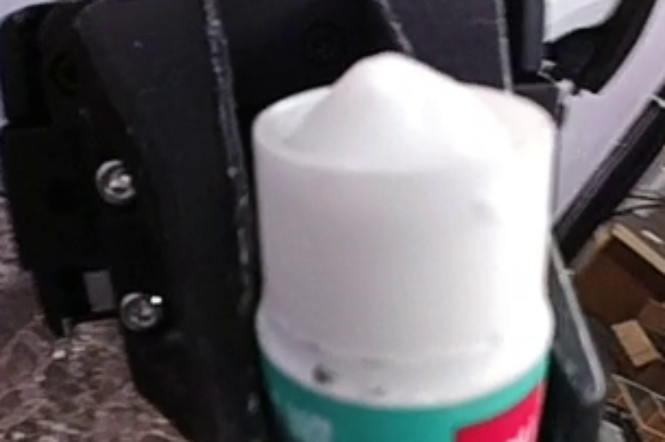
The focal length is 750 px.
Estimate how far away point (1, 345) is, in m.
0.47
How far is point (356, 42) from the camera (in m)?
0.11
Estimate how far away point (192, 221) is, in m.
0.07
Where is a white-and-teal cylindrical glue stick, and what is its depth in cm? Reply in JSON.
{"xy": [402, 177], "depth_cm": 4.7}
